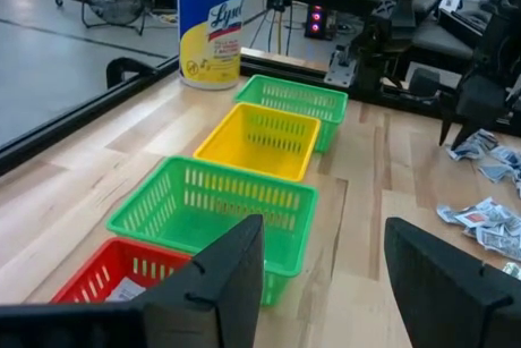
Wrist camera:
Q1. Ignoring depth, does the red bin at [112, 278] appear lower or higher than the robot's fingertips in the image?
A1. Lower.

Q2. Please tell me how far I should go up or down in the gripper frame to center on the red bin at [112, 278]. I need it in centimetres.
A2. 11.1 centimetres down.

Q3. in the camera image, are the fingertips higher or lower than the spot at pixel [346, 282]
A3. Higher.

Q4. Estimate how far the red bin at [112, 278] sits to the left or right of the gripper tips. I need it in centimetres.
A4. 14.3 centimetres left.

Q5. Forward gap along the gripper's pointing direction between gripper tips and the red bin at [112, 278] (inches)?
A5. 4.9 inches.

